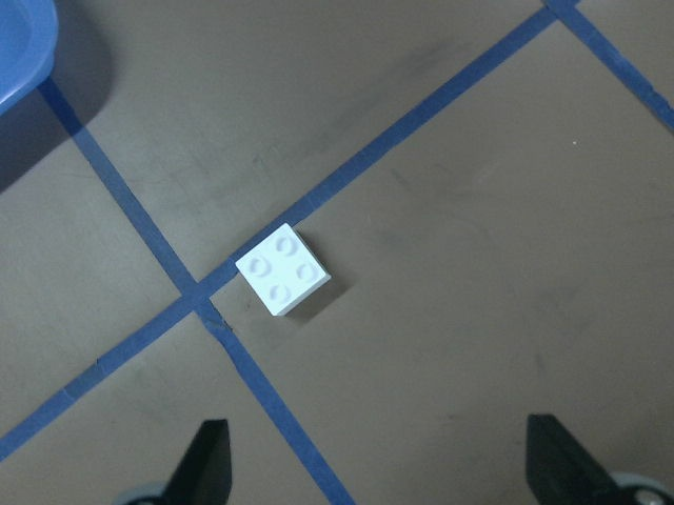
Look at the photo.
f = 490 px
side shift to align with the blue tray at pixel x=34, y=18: 7in left
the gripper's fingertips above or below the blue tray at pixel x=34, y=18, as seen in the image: below
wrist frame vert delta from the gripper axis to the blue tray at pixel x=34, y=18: 7in up
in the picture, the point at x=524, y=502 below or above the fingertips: below
